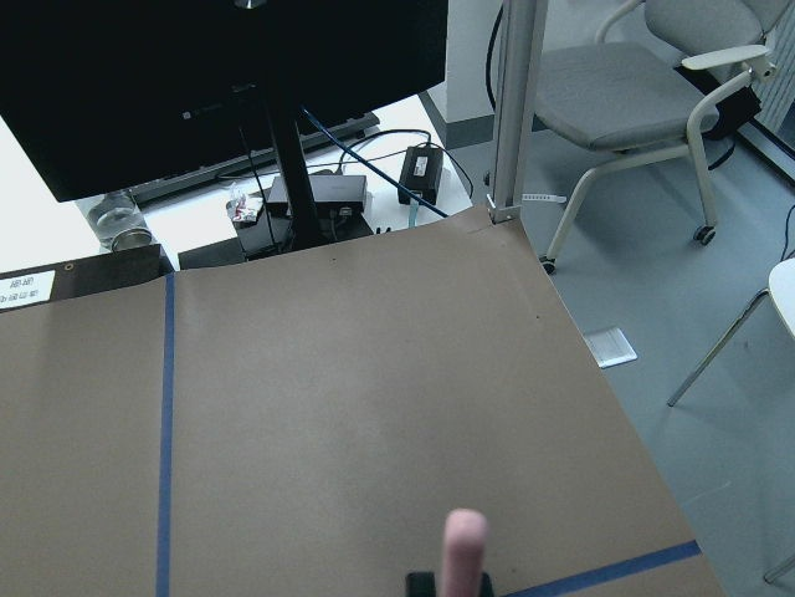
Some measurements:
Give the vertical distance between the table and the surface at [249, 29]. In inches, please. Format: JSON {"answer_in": 7.9}
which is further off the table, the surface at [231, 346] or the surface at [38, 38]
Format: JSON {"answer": "surface at [38, 38]"}
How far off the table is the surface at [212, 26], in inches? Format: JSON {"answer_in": 7.8}
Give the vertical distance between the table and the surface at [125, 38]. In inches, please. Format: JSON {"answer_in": 8.1}
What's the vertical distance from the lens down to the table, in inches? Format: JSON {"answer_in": 18.1}
